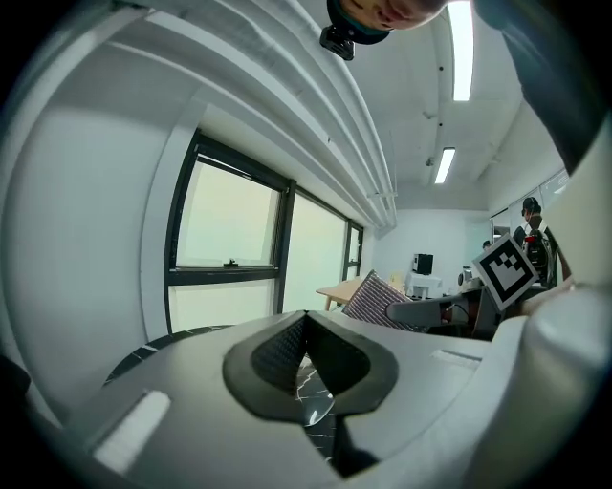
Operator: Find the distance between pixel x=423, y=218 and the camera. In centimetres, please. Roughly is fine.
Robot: Estimated at 321 cm.
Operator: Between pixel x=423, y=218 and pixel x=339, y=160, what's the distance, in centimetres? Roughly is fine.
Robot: Roughly 342 cm in a straight line.
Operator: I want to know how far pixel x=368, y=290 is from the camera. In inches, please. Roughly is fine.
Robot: It's 8 in away.
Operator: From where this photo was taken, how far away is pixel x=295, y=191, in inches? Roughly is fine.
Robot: It's about 53 in away.
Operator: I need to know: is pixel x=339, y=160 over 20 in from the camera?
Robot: Yes.
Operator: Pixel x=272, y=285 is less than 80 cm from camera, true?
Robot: No.
